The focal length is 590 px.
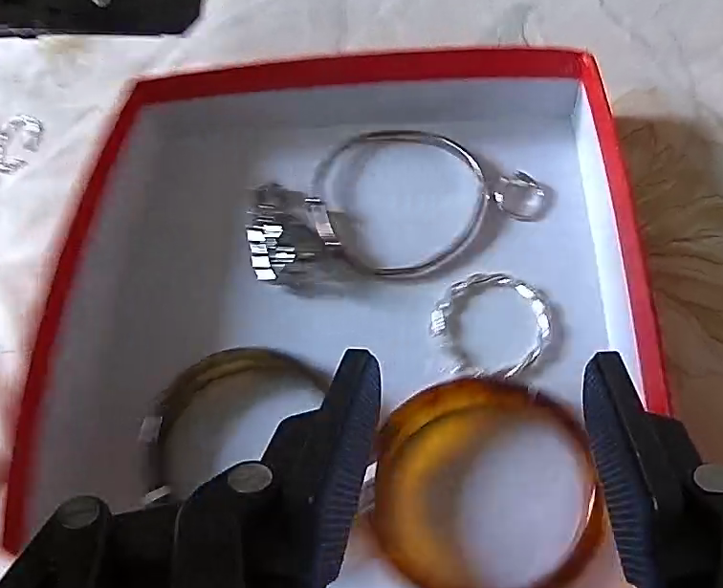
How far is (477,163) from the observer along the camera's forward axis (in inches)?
9.16

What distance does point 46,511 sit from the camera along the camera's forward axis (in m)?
0.177

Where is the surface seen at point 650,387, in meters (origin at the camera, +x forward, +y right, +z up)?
(0.149, 0.079, -0.028)

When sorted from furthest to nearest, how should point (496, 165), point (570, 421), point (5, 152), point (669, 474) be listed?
point (5, 152)
point (496, 165)
point (570, 421)
point (669, 474)

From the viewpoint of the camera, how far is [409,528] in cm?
17.2

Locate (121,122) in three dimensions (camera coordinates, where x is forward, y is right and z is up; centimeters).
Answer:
(23.7, -10.8, 7.0)

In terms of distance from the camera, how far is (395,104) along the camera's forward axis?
0.239 m

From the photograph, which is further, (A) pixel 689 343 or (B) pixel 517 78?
(B) pixel 517 78

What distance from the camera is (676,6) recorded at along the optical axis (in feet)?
0.802

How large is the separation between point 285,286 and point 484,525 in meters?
0.111

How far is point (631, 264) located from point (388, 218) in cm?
9.6

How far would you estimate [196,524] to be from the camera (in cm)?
7.3

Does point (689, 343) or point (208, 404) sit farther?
point (208, 404)

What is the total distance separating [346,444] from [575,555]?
10.4cm

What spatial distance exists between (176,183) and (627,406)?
219 mm

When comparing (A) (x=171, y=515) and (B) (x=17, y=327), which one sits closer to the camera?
(A) (x=171, y=515)

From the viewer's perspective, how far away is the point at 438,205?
0.227 metres

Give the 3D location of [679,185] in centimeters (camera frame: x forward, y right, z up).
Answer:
(20.3, 12.3, 4.0)

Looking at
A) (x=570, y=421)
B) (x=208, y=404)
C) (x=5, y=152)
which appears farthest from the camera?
(x=5, y=152)

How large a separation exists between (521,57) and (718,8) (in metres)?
0.132

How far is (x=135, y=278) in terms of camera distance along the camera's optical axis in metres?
0.238

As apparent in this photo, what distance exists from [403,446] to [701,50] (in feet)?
0.734

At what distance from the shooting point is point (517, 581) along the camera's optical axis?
158mm
